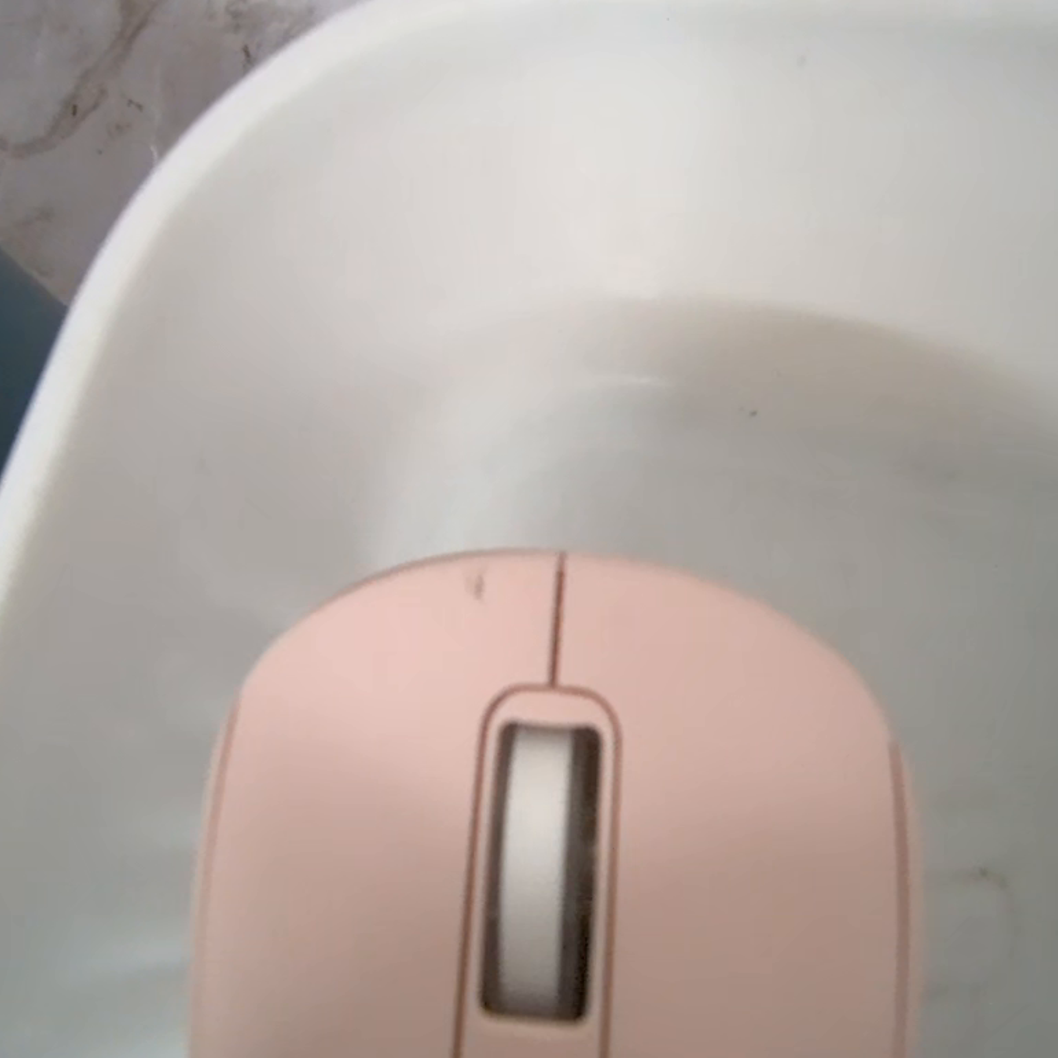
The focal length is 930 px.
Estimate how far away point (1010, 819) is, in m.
0.119
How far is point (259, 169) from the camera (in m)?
0.095
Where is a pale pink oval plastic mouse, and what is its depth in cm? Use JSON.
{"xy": [557, 896], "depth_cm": 6.8}
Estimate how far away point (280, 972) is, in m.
0.069
